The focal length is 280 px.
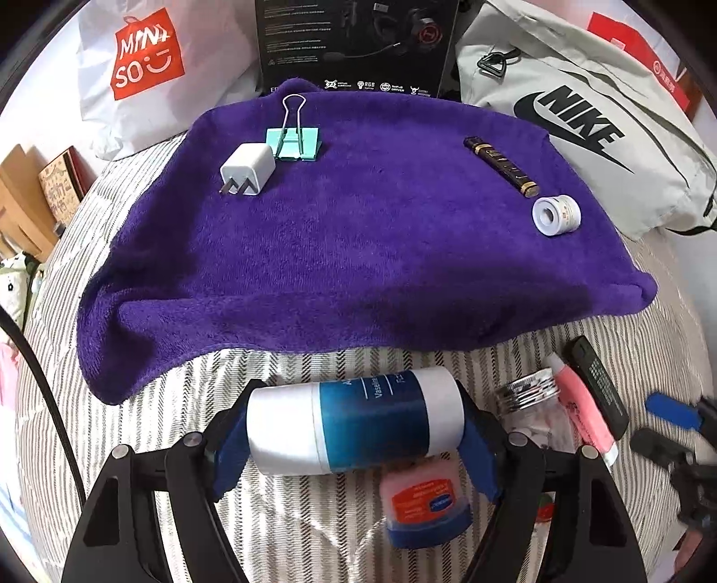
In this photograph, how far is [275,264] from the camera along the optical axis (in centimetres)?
14.3

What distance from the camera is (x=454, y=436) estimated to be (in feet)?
0.287

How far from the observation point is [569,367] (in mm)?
127

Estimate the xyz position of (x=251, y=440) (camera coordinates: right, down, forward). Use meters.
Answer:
(-0.036, 0.045, 0.083)

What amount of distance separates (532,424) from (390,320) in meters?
0.080

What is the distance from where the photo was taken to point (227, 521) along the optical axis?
90 mm

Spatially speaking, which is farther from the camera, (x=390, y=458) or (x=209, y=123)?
(x=209, y=123)

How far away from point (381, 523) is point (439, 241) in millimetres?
153

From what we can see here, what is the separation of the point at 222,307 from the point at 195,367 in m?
0.050

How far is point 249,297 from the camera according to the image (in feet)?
0.324

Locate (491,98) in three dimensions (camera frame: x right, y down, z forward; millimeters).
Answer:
(156, -241, 213)

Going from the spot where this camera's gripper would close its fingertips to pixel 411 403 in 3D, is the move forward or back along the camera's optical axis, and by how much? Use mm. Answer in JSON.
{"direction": "back", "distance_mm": 42}

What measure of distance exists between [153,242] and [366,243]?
0.125m

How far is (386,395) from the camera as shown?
0.091 meters

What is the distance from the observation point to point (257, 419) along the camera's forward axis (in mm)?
86

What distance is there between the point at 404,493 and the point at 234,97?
37.7 cm

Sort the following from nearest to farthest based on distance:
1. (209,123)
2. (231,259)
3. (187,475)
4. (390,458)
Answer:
(187,475) < (390,458) < (231,259) < (209,123)

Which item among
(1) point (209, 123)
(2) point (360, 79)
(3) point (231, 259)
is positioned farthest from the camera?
(2) point (360, 79)

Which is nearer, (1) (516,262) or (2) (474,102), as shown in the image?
(1) (516,262)

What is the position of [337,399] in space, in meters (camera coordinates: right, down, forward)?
(-0.006, 0.030, 0.090)

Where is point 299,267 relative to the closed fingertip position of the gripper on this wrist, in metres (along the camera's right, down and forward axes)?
(-0.029, -0.058, 0.012)

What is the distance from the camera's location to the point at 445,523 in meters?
0.080

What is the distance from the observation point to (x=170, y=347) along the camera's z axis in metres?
0.116

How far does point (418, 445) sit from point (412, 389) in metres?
0.020

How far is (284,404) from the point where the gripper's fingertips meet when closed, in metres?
0.047

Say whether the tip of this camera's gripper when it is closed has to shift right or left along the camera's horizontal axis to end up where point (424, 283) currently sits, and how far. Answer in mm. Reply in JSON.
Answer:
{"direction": "right", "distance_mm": 37}

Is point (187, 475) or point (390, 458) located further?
point (390, 458)
